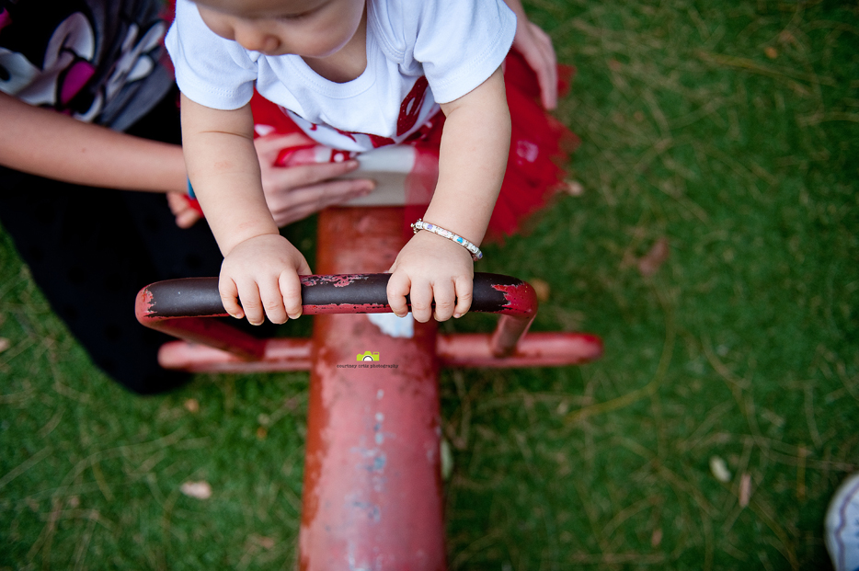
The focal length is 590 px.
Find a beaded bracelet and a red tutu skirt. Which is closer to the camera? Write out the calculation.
Beaded bracelet: pixel (449, 236), depth ≈ 34.9 cm
Red tutu skirt: pixel (521, 166), depth ≈ 50.7 cm
Compare the depths: 34.9 < 50.7
Closer: beaded bracelet
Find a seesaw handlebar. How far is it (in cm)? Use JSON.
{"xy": [320, 298], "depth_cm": 32.5}
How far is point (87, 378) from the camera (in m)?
0.71
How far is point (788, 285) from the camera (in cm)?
72.6
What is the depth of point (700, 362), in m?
0.70
